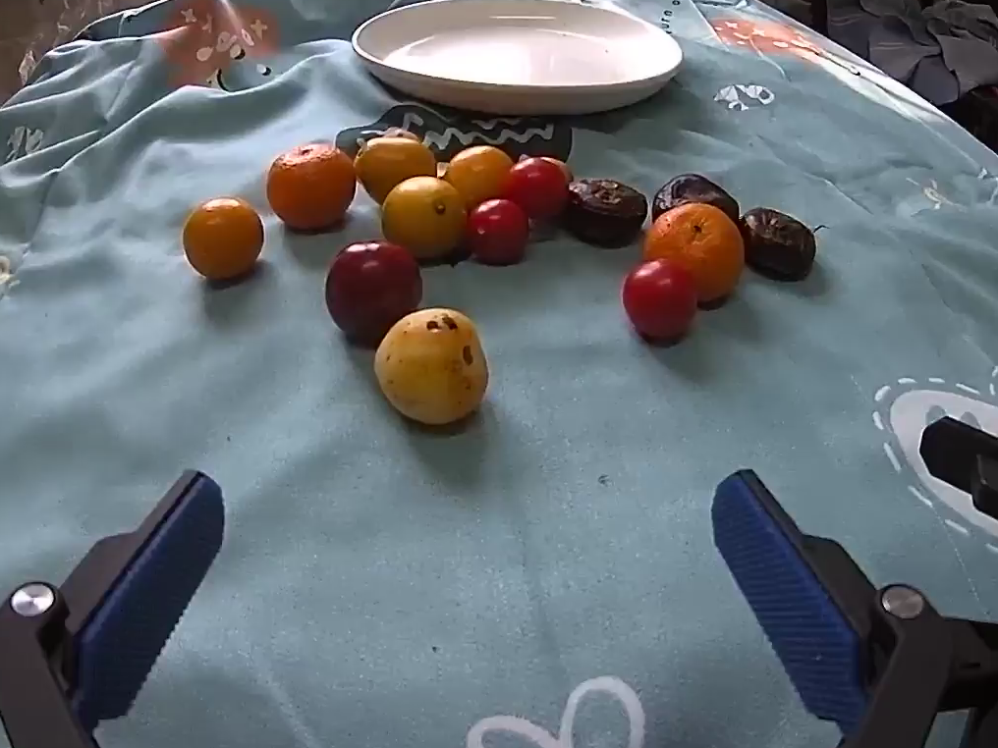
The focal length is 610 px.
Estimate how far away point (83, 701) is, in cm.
5.2
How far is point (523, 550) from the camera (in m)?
0.167
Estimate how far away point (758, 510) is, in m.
0.091
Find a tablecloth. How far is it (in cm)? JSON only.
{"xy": [467, 613], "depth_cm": 15.0}
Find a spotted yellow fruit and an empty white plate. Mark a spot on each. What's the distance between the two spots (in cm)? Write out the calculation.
Spotted yellow fruit: pixel (432, 367), depth ≈ 19.2 cm
Empty white plate: pixel (518, 53), depth ≈ 47.5 cm
Difference in the image plane ≈ 23.5 cm
Depth difference = 47.5 − 19.2 = 28.3 cm
Distance = √(difference in the image plane² + depth difference²) = √(23.5² + 28.3²) = 36.8 cm
